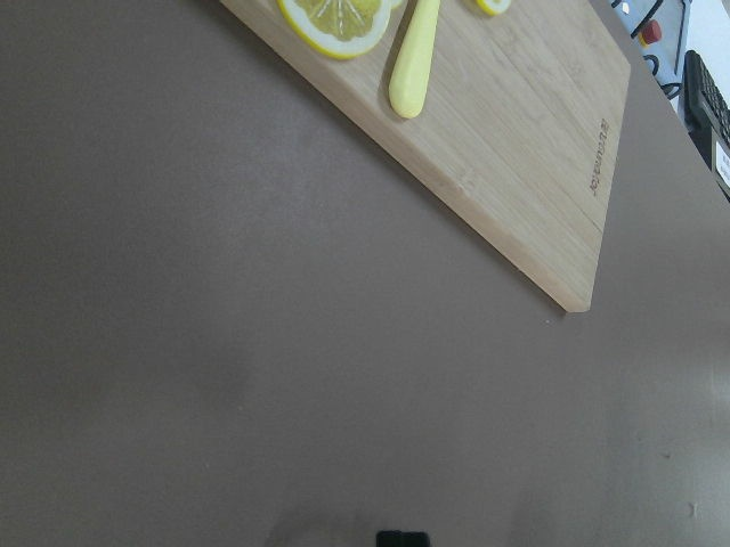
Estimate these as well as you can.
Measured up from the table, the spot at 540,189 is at 1.8 centimeters.
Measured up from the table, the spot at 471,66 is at 1.8 centimeters.
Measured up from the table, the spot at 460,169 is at 1.7 centimeters.
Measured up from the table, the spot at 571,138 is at 1.8 centimeters.
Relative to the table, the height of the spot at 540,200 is 1.8 centimeters.
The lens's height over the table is 20.0 centimeters.
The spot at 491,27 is 1.8 centimeters above the table.
